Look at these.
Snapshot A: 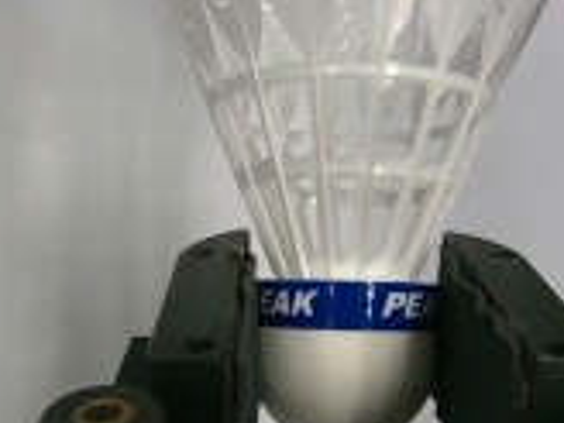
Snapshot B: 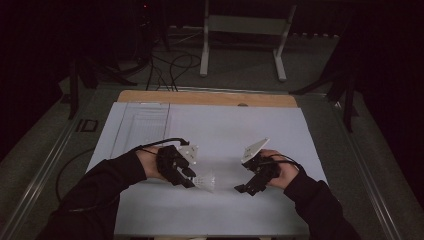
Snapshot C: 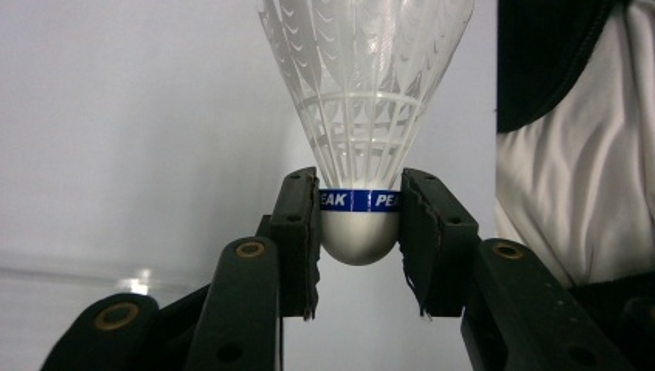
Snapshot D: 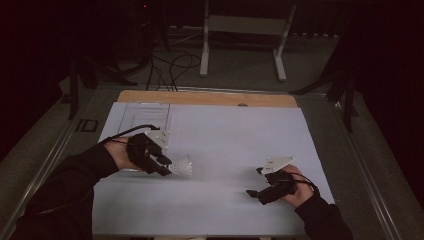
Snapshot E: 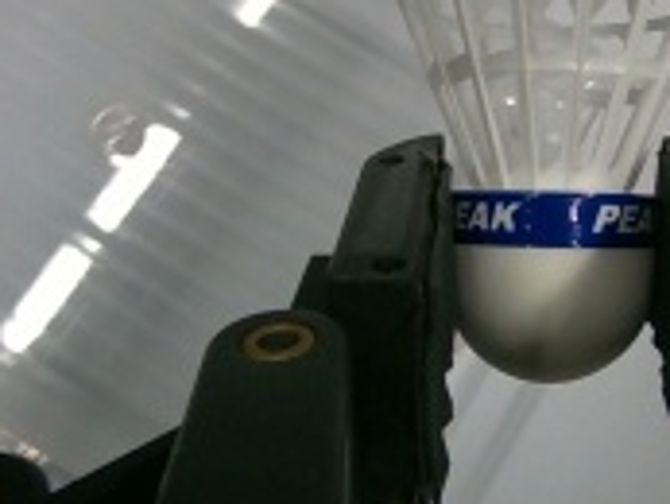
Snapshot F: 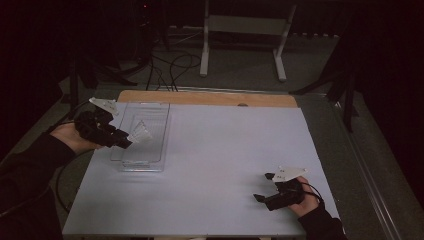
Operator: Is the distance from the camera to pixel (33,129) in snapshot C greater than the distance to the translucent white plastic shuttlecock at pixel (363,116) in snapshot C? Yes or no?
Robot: yes
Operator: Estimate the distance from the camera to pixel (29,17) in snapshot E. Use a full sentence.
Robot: The distance from the camera to pixel (29,17) in snapshot E is 29.7cm.
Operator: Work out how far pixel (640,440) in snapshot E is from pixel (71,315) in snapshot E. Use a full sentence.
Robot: The distance from pixel (640,440) in snapshot E to pixel (71,315) in snapshot E is 18.7cm.
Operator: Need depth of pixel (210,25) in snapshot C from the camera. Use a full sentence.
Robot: Pixel (210,25) in snapshot C appears at a camera distance of 26.0cm.
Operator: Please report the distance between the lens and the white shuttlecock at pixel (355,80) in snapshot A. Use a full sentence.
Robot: The depth of the white shuttlecock at pixel (355,80) in snapshot A is 8.4cm.
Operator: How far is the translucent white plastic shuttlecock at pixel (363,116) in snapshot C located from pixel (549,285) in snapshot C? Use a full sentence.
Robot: Between the translucent white plastic shuttlecock at pixel (363,116) in snapshot C and pixel (549,285) in snapshot C, the distance is 5.3cm.
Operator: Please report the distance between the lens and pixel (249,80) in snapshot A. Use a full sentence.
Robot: The depth at pixel (249,80) in snapshot A is 8.7cm.
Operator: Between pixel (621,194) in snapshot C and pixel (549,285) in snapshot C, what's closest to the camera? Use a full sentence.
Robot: Comparing pixel (621,194) in snapshot C with pixel (549,285) in snapshot C, the nearer to the camera is pixel (549,285) in snapshot C.
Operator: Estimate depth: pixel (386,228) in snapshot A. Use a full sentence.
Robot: Looking through the camera, pixel (386,228) in snapshot A is about 8.9cm away.
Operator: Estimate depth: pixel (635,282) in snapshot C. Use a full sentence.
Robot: The depth at pixel (635,282) in snapshot C is 26.4cm.
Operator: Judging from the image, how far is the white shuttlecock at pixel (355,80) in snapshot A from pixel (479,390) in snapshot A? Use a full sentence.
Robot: Pixel (479,390) in snapshot A lies at a distance from the white shuttlecock at pixel (355,80) in snapshot A of about 3.7cm.
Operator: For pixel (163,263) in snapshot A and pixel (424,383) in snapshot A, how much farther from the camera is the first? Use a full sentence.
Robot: The camera's distance to pixel (163,263) in snapshot A is greater than its distance to pixel (424,383) in snapshot A by 11.7cm.
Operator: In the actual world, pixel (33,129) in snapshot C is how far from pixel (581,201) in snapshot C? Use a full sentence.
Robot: Going straight from pixel (33,129) in snapshot C to pixel (581,201) in snapshot C covers 42.1cm.
